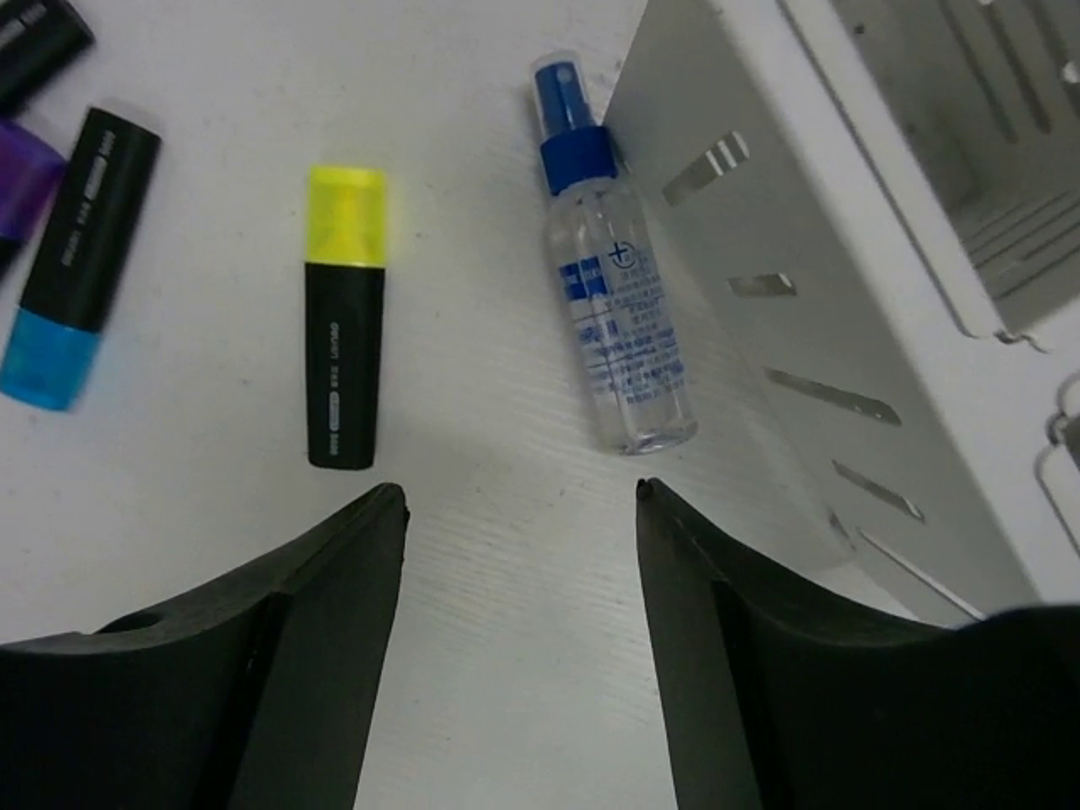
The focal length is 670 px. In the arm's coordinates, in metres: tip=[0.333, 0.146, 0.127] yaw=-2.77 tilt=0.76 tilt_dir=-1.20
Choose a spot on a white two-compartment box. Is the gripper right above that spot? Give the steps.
White two-compartment box: at (856, 167)
Going straight down, the gripper lands at: (529, 432)
Offset right in the picture ≈ 0.059 m
Offset up in the picture ≈ 0.063 m
Picture right, in the arm's axes = (cos(yaw), sin(yaw)) = (cos(-2.77), sin(-2.77)) = (-0.932, -0.363)
Picture up, in the arm's axes = (-sin(yaw), cos(yaw)) = (0.363, -0.932)
Move = offset right * picture right + offset up * picture up = 0.059 * (-0.932, -0.363) + 0.063 * (0.363, -0.932) = (-0.032, -0.080) m
New position = tip + move = (0.333, 0.146) + (-0.032, -0.080) = (0.301, 0.066) m
Distance to move = sqrt((-0.032)^2 + (-0.080)^2) = 0.086 m
Lined up (within 0.02 m)? 0.086 >= 0.02, so no
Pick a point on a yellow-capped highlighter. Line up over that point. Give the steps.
Yellow-capped highlighter: at (346, 206)
Going straight down, the gripper lands at: (529, 432)
Offset right in the picture ≈ -0.058 m
Offset up in the picture ≈ 0.079 m
Picture right, in the arm's axes = (cos(yaw), sin(yaw)) = (cos(-2.77), sin(-2.77)) = (-0.932, -0.363)
Picture up, in the arm's axes = (-sin(yaw), cos(yaw)) = (0.363, -0.932)
Move = offset right * picture right + offset up * picture up = -0.058 * (-0.932, -0.363) + 0.079 * (0.363, -0.932) = (0.083, -0.053) m
New position = tip + move = (0.333, 0.146) + (0.083, -0.053) = (0.416, 0.093) m
Distance to move = sqrt(0.083^2 + (-0.053)^2) = 0.098 m
Lined up before moving (within 0.02 m)? 0.098 >= 0.02, so no
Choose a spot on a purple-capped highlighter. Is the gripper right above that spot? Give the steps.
Purple-capped highlighter: at (31, 167)
Going straight down, the gripper lands at: (529, 432)
Offset right in the picture ≈ -0.162 m
Offset up in the picture ≈ 0.092 m
Picture right, in the arm's axes = (cos(yaw), sin(yaw)) = (cos(-2.77), sin(-2.77)) = (-0.932, -0.363)
Picture up, in the arm's axes = (-sin(yaw), cos(yaw)) = (0.363, -0.932)
Move = offset right * picture right + offset up * picture up = -0.162 * (-0.932, -0.363) + 0.092 * (0.363, -0.932) = (0.184, -0.027) m
New position = tip + move = (0.333, 0.146) + (0.184, -0.027) = (0.517, 0.119) m
Distance to move = sqrt(0.184^2 + (-0.027)^2) = 0.186 m
Lined up (within 0.02 m)? 0.186 >= 0.02, so no
